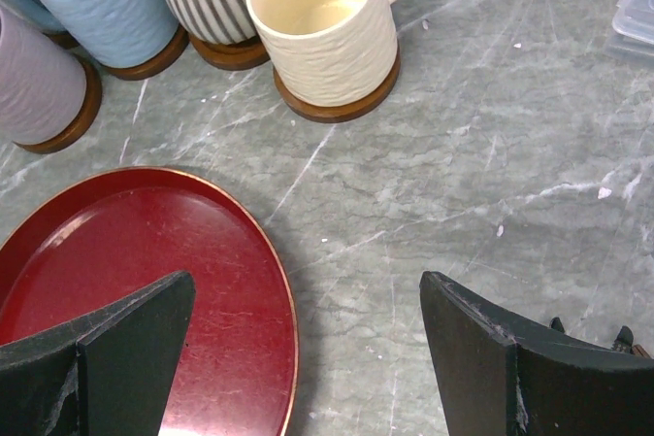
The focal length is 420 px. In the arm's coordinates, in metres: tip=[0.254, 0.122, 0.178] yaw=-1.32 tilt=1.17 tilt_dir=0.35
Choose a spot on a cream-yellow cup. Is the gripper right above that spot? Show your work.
Cream-yellow cup: at (325, 40)
Spot straight below the gripper: (371, 316)
Error right in the image ≈ -0.012 m
Error up in the image ≈ 0.167 m
Image right, in the arm's axes = (cos(yaw), sin(yaw)) = (cos(-1.32), sin(-1.32)) = (0.248, -0.969)
Image up, in the arm's axes = (-sin(yaw), cos(yaw)) = (0.969, 0.248)
Move = error right * image right + error up * image up = -0.012 * (0.248, -0.969) + 0.167 * (0.969, 0.248) = (0.159, 0.053) m
Goal = tip + move = (0.254, 0.122) + (0.159, 0.053) = (0.413, 0.175) m
Length of the move = sqrt(0.159^2 + 0.053^2) = 0.168 m
Lined up (within 0.02 m)? 0.168 >= 0.02, so no
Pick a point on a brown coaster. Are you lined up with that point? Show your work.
Brown coaster: at (81, 120)
Spot straight below the gripper: (371, 316)
Error right in the image ≈ -0.273 m
Error up in the image ≈ 0.189 m
Image right, in the arm's axes = (cos(yaw), sin(yaw)) = (cos(-1.32), sin(-1.32)) = (0.248, -0.969)
Image up, in the arm's axes = (-sin(yaw), cos(yaw)) = (0.969, 0.248)
Move = error right * image right + error up * image up = -0.273 * (0.248, -0.969) + 0.189 * (0.969, 0.248) = (0.115, 0.311) m
Goal = tip + move = (0.254, 0.122) + (0.115, 0.311) = (0.369, 0.433) m
Length of the move = sqrt(0.115^2 + 0.311^2) = 0.332 m
Lined up (within 0.02 m)? 0.332 >= 0.02, so no
